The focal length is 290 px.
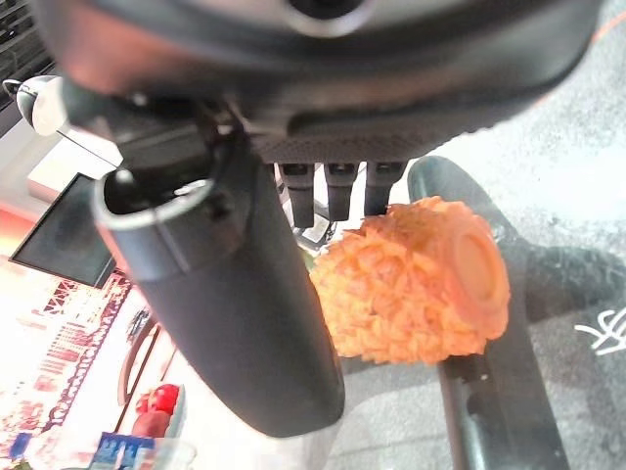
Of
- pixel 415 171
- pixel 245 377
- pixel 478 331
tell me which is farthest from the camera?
pixel 415 171

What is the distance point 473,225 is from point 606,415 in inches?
3.43

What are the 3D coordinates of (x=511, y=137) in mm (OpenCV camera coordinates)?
(134, -70, 194)

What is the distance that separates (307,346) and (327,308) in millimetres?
73

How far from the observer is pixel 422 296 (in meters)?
0.113

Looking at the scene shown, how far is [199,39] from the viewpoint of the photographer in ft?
0.131

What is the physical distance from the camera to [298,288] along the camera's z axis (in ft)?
0.204

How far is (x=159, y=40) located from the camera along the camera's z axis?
4.0 centimetres

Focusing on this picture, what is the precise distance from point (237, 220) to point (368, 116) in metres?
0.029

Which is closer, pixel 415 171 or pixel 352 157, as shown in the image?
pixel 352 157

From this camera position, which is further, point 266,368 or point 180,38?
point 266,368

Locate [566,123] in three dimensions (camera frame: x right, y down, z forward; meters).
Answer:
(0.145, -0.067, 0.164)

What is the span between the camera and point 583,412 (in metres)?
0.115

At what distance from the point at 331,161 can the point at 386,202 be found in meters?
0.063

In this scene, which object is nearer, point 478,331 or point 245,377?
point 245,377

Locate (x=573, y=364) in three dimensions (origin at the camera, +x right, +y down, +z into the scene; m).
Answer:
(0.114, 0.052, 0.124)

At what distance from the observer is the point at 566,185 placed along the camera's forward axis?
152 mm

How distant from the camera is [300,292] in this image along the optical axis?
0.207 feet

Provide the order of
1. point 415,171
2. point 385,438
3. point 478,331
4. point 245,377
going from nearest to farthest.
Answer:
point 245,377, point 478,331, point 385,438, point 415,171

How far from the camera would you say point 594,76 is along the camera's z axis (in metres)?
0.158

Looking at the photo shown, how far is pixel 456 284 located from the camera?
11.3 cm

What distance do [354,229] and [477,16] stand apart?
0.348ft

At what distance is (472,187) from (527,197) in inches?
1.67
